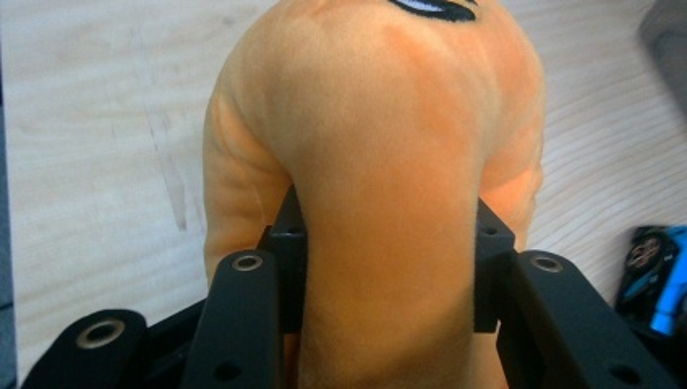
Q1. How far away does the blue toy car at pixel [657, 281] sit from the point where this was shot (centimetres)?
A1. about 16.1 centimetres

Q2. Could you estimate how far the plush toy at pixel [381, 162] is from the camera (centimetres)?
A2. about 7.2 centimetres

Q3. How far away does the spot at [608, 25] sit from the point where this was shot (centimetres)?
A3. about 26.4 centimetres

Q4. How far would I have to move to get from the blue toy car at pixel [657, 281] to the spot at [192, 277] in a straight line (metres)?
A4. about 0.222 metres

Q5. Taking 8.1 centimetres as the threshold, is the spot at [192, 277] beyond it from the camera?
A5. yes

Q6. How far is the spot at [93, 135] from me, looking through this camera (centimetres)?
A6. about 20.9 centimetres

